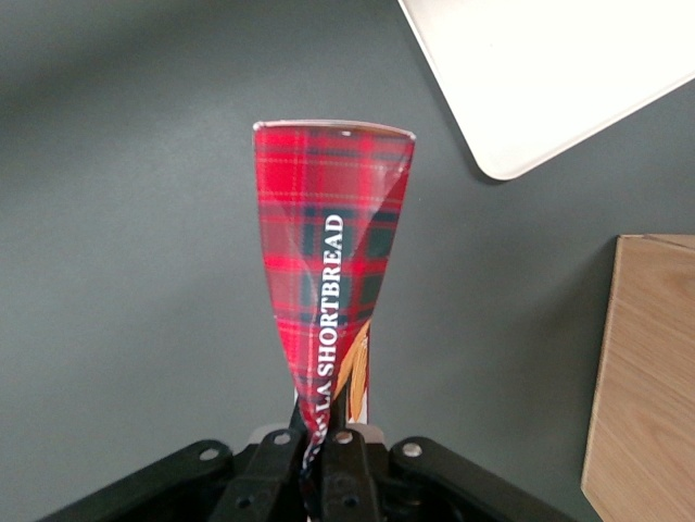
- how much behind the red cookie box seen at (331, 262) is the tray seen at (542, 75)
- Roughly 0.340 m farther from the camera.
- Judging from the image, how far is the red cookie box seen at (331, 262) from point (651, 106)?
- They're about 0.514 m apart.
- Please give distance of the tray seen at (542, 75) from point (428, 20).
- They're about 0.136 m apart.
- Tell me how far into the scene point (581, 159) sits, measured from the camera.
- Point (581, 159) sits about 0.471 m away.
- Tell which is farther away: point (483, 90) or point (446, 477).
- Point (483, 90) is the more distant one.
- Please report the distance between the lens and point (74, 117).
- Point (74, 117) sits about 0.451 m away.
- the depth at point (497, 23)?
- It's 0.436 m away.
